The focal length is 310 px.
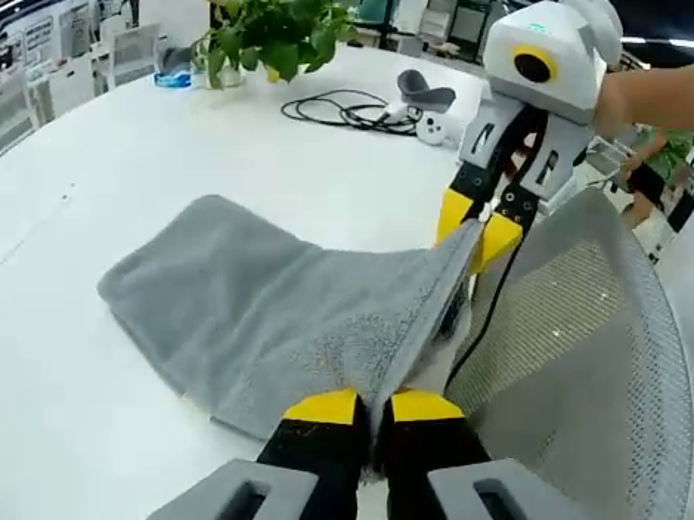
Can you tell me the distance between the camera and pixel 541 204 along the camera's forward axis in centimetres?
16.4

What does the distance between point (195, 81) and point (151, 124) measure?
256mm

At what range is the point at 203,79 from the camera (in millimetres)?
682

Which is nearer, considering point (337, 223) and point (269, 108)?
point (337, 223)

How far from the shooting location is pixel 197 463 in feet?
0.581

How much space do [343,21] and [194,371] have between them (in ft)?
2.492

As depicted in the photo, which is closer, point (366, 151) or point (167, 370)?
point (167, 370)

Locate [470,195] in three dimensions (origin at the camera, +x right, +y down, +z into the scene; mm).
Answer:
(79, -41, 188)

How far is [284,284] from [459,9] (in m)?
6.561

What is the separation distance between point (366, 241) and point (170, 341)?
23.7 cm

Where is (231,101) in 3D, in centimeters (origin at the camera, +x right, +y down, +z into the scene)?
(-28.8, -37.1, 64.5)

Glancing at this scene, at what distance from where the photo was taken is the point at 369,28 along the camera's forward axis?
5.108 feet

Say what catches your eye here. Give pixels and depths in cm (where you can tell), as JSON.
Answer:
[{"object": "potted plant", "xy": [278, 31], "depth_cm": 52.8}, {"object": "grey mesh office chair", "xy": [588, 359]}, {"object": "white table", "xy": [56, 256]}, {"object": "grey towel", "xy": [263, 308], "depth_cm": 26.4}]

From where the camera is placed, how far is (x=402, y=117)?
2.048 feet

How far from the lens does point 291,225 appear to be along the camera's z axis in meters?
0.366

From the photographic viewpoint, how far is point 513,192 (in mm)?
171

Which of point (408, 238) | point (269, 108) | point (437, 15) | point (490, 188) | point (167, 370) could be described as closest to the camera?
point (490, 188)

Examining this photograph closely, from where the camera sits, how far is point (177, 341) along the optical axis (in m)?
0.236
